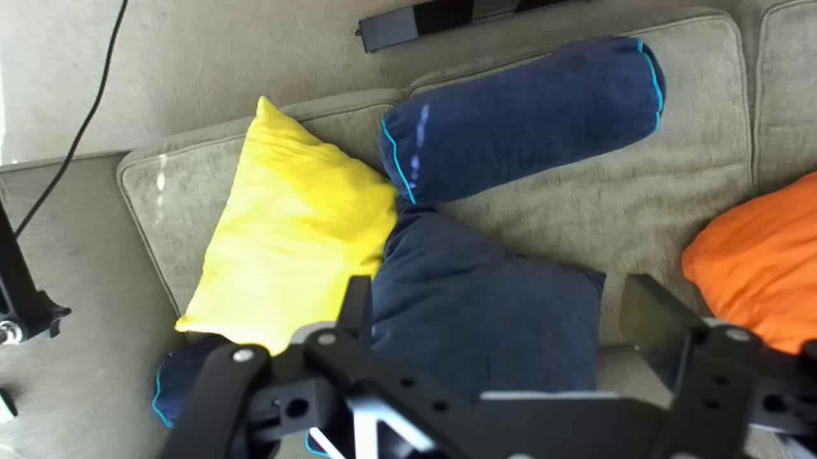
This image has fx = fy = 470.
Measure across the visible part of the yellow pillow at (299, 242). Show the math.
Physical size ≈ 28.4 cm
Edge pixels: (222, 214), (376, 270)
Apparent size = √((376 − 222)² + (270 − 214)²) = 164 px
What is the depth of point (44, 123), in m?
1.364
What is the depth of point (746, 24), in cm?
76.5
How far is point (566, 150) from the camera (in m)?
0.699
